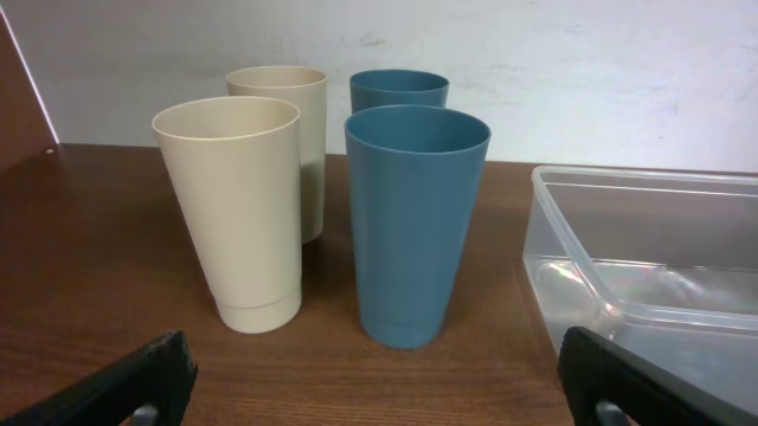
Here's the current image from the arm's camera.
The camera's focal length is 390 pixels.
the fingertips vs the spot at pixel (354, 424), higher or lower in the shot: higher
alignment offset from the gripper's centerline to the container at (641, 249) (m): right by 0.26, down by 0.13
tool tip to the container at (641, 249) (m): 0.39
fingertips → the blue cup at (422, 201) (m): 0.13
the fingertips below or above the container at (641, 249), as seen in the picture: below
